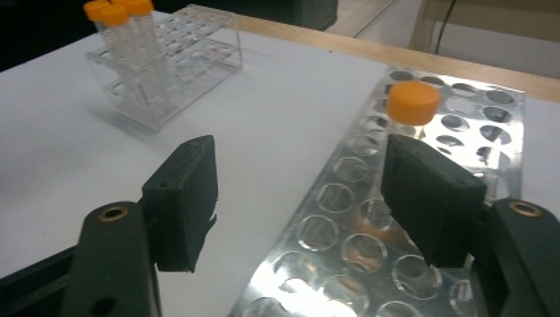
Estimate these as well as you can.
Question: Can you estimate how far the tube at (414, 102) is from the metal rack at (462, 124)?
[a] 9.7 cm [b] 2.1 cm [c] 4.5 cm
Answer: a

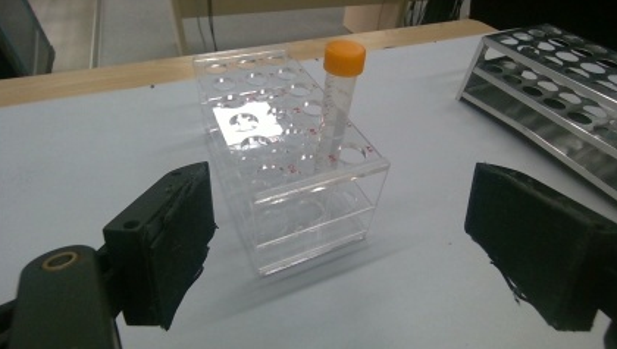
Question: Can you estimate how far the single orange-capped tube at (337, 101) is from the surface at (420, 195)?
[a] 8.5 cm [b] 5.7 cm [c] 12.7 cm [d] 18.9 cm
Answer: c

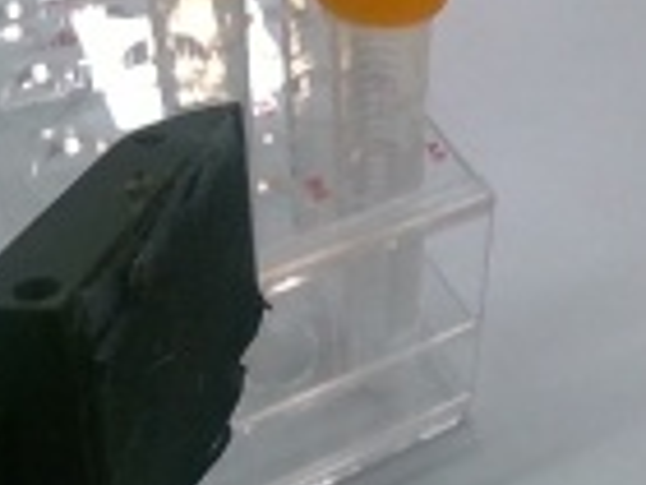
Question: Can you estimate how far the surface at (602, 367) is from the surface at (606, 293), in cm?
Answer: 2.3 cm.

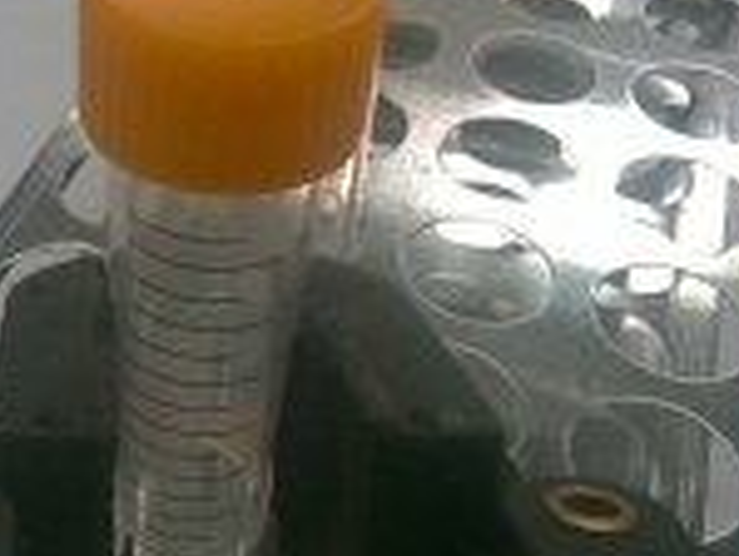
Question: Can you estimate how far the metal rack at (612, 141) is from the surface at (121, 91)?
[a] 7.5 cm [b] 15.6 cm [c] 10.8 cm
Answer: c

